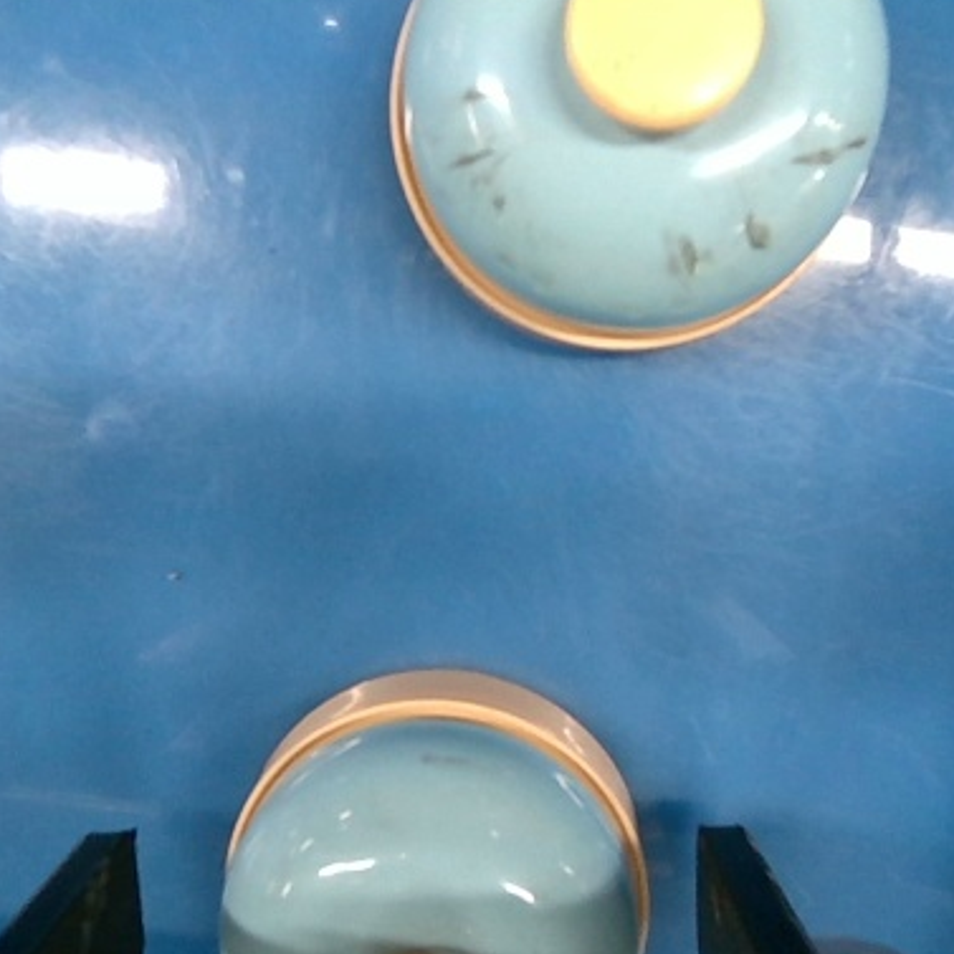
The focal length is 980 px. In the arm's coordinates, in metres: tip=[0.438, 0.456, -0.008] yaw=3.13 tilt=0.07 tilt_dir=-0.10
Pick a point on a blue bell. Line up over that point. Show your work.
Blue bell: pixel (433, 884)
Going straight down, the gripper lands at: (417, 848)
Offset right in the picture ~ 0.008 m
Offset up in the picture ~ 0.016 m (as if seen from straight overhead; perspective puts the point's pixel below the landing spot)
Picture right, in the arm's axes = (cos(yaw), sin(yaw)) = (cos(3.13), sin(3.13)) = (-1.000, 0.012)
Picture up, in the arm's axes = (-sin(yaw), cos(yaw)) = (-0.012, -1.000)
Move = offset right * picture right + offset up * picture up = 0.008 * (-1.000, 0.012) + 0.016 * (-0.012, -1.000) = (-0.008, -0.016) m
Target = tip + move = (0.438, 0.456) + (-0.008, -0.016) = (0.430, 0.440) m
Distance to move = sqrt((-0.008)**2 + (-0.016)**2) = 0.018 m
Lined up before moving (within 0.02 m)? 0.018 < 0.02, so yes
